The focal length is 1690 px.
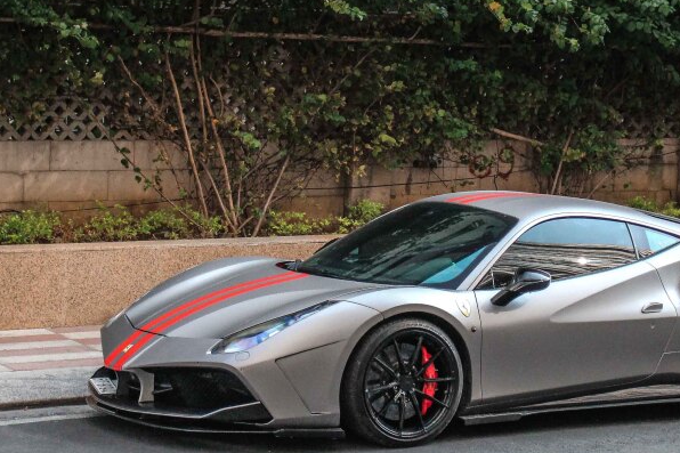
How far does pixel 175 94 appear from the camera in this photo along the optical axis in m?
12.6

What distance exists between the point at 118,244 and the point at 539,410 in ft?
13.4

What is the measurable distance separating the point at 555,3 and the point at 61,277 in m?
4.34

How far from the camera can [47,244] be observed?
11875mm

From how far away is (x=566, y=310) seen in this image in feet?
28.5

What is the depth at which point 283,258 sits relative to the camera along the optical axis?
1235 centimetres

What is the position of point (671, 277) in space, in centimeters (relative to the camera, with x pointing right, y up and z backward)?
(180, -28, -911)

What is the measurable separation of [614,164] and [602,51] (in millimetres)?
1129

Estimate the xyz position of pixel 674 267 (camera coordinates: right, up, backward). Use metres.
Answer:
(1.83, -0.23, -9.16)

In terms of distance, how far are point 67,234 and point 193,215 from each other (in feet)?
3.27

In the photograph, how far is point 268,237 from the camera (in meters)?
12.6

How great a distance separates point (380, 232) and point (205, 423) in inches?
70.8

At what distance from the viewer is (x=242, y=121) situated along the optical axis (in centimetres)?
1287

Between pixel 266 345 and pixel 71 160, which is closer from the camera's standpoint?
pixel 266 345

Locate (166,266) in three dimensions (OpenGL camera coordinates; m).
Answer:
(-1.22, -0.28, -11.96)

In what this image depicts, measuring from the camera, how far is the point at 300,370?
8.04 metres

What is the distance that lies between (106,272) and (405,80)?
9.78 ft

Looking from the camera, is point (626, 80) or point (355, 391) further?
point (626, 80)

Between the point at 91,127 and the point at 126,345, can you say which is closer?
the point at 126,345

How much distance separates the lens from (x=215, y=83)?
12715mm

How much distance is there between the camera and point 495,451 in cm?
833
